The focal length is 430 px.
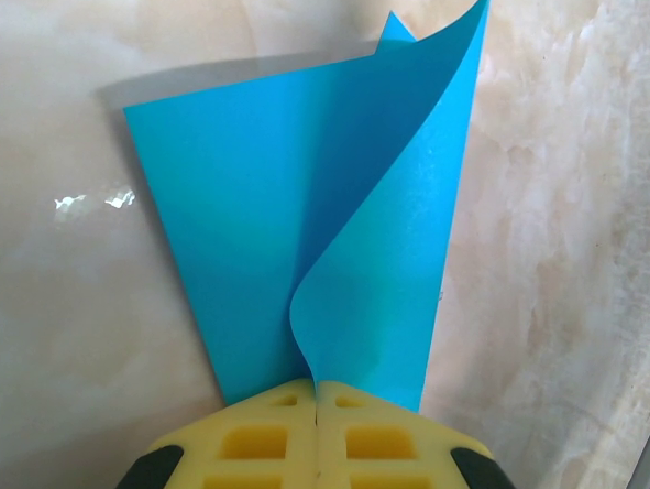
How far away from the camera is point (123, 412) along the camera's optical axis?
70 millimetres

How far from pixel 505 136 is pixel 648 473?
0.304m

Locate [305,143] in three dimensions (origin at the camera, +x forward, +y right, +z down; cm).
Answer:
(7.9, -0.4, -1.8)

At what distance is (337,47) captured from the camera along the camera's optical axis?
0.095 m

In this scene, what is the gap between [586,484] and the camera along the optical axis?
0.231m

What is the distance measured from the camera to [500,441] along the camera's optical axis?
161 millimetres

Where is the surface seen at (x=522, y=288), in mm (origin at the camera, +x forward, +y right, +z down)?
(163, 74, 16)

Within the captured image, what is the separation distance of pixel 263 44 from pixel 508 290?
0.120 metres

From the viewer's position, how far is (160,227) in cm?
7.2

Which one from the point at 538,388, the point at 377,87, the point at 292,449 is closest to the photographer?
the point at 292,449

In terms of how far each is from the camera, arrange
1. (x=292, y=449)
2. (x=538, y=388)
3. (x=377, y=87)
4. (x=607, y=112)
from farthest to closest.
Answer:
(x=607, y=112) → (x=538, y=388) → (x=377, y=87) → (x=292, y=449)

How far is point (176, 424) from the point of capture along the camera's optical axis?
77 millimetres

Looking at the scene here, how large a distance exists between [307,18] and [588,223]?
17.6 cm

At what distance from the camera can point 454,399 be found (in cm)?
13.7

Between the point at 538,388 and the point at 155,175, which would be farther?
the point at 538,388

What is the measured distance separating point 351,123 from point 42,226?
5.4cm

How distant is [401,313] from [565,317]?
13.5cm

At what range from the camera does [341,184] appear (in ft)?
0.271

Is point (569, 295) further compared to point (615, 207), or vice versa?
point (615, 207)

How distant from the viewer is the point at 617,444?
26.5 cm

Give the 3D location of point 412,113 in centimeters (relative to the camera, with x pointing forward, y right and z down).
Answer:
(8.3, 1.7, -2.5)

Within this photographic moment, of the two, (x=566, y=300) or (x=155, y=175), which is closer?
(x=155, y=175)

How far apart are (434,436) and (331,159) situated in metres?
0.050
